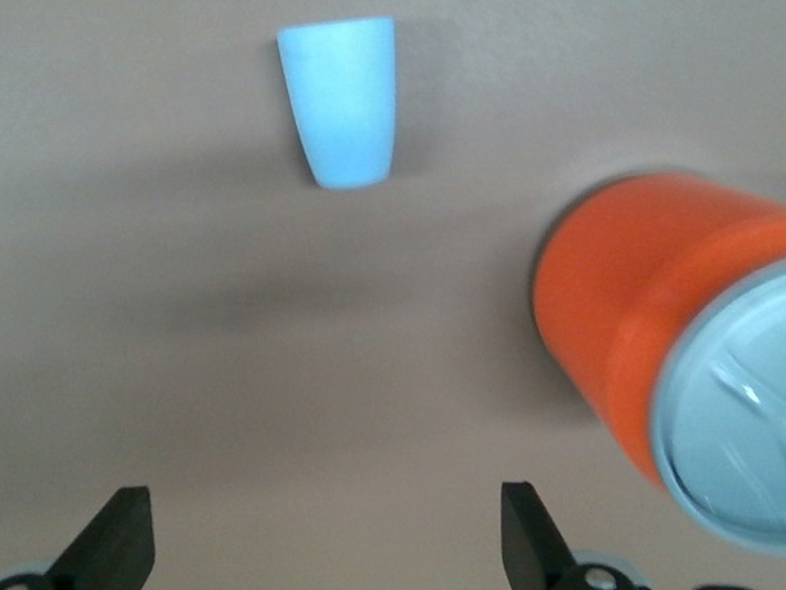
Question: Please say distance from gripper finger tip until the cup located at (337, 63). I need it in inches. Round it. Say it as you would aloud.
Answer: Eleven inches.

